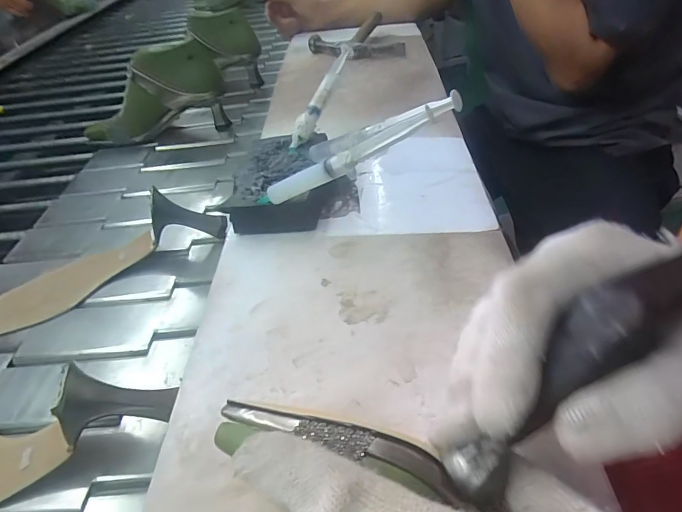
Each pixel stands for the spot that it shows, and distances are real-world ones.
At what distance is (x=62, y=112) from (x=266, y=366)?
844mm

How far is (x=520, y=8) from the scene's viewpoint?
1.777 ft

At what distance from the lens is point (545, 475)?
16.1 cm

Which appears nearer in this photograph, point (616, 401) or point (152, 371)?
point (616, 401)

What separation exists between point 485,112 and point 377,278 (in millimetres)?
610

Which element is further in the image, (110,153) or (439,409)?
(110,153)

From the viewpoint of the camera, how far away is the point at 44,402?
37.0 cm

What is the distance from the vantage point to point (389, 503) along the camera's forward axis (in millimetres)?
131

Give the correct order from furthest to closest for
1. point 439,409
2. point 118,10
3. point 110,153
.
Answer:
point 118,10, point 110,153, point 439,409

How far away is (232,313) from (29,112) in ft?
2.84

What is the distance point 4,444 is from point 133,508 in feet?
0.39

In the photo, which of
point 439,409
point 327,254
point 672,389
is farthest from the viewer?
point 327,254

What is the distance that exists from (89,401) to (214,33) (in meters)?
0.69

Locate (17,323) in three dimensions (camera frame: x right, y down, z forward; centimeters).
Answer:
(-31.1, 6.6, 44.3)

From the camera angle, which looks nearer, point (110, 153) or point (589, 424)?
point (589, 424)

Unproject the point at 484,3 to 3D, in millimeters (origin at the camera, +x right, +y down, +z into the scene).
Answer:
(268, -470, 761)

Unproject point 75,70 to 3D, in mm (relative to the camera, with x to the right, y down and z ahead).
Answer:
(-649, -456, 1113)

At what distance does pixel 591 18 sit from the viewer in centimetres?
53.6

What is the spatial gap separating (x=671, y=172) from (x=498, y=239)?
1.752ft

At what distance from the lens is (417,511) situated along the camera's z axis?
128mm

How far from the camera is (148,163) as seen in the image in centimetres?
66.1

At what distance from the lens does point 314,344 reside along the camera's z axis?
0.30 m

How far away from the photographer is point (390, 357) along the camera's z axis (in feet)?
0.93
